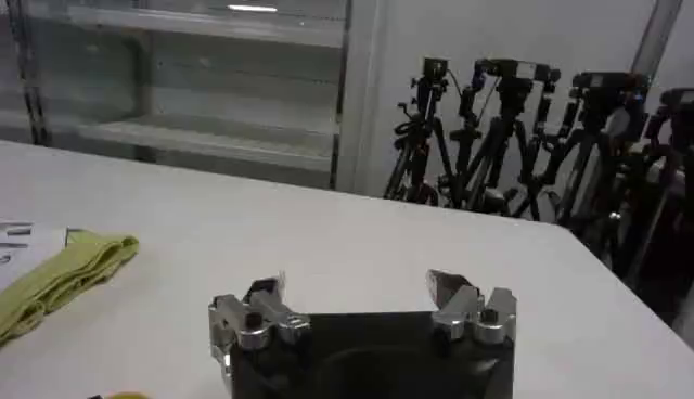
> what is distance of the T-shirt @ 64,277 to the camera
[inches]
12.8
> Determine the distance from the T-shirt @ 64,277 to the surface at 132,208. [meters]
0.208
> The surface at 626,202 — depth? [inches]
42.8
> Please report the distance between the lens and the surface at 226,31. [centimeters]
103.5
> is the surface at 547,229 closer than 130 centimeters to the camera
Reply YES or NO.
YES
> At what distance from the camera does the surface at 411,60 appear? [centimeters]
149.3
